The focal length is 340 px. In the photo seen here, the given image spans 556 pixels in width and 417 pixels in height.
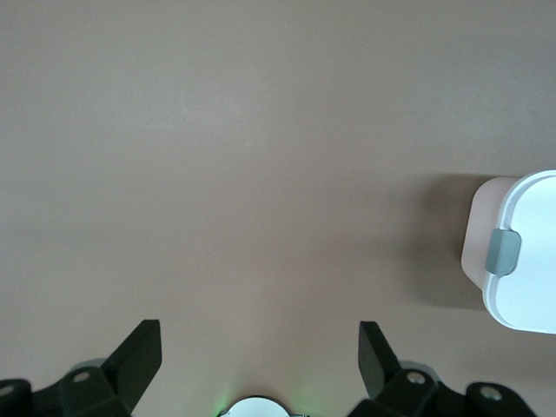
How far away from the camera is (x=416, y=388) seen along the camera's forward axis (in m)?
0.099

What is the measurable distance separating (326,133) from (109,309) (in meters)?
0.556

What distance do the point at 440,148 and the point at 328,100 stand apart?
0.216 m

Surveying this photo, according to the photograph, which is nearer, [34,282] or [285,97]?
[285,97]

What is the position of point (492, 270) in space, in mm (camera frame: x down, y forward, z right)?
(83, 477, 302)

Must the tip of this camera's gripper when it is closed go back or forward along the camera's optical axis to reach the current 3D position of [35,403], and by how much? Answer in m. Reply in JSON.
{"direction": "back", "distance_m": 0.064}

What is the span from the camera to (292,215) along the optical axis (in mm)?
628

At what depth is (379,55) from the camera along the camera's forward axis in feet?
1.855

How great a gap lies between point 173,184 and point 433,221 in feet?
1.593

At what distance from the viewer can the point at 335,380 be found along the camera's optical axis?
2.279 ft

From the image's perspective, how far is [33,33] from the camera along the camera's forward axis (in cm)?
58.5

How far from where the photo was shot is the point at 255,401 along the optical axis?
704 mm

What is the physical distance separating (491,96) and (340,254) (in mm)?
377

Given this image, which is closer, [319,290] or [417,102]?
[417,102]

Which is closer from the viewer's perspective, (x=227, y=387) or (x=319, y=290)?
(x=319, y=290)

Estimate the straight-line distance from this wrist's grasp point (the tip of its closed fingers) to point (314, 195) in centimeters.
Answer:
46.9

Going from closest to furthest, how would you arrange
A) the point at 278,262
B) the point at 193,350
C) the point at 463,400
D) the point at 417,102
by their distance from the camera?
the point at 463,400
the point at 417,102
the point at 278,262
the point at 193,350

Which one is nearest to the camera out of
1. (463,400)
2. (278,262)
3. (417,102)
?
(463,400)

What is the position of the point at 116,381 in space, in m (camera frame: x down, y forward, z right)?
(0.058, 0.114, -0.056)

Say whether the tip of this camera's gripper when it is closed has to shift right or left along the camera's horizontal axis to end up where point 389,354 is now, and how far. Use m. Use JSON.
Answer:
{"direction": "right", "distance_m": 0.049}

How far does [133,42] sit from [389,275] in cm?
62.7

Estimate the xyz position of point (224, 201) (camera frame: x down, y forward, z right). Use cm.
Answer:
(-2.1, 62.8, -10.5)

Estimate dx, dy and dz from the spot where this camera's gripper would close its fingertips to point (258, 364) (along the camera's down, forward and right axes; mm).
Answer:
(253, 531, -36)

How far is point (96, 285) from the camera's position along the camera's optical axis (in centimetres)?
67.6

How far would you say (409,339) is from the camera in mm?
667

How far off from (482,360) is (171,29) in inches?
33.64

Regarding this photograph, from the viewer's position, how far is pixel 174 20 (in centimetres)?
57.0
